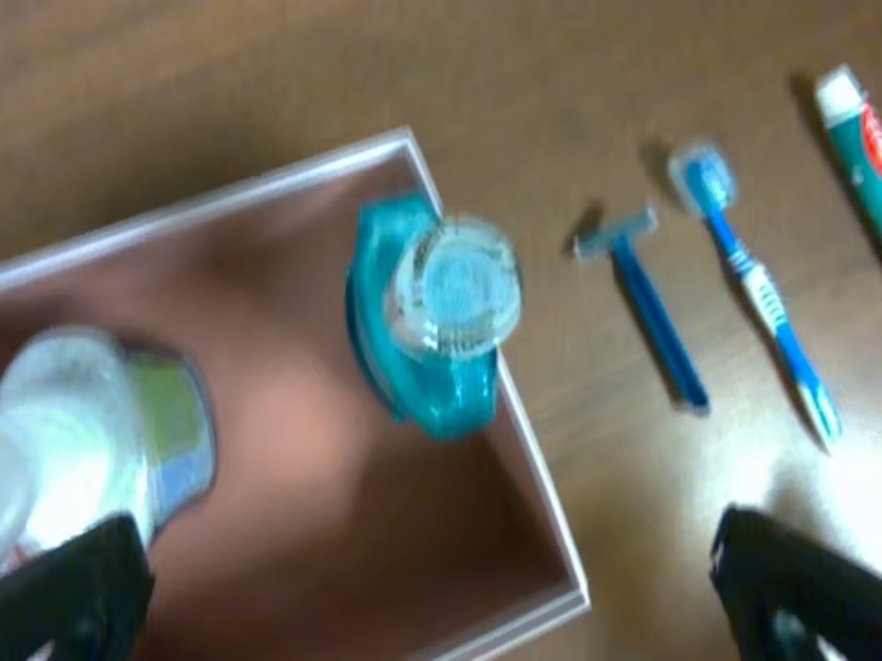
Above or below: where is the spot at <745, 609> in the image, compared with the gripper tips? Below
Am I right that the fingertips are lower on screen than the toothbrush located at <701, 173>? Yes
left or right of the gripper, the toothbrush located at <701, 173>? Right
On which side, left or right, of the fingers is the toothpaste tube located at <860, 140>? Right
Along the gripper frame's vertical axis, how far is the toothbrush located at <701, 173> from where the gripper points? Up 8 mm
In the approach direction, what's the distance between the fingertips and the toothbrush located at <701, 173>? Roughly 256 mm
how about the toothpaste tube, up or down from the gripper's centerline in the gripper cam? Up
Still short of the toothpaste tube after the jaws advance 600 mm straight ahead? No
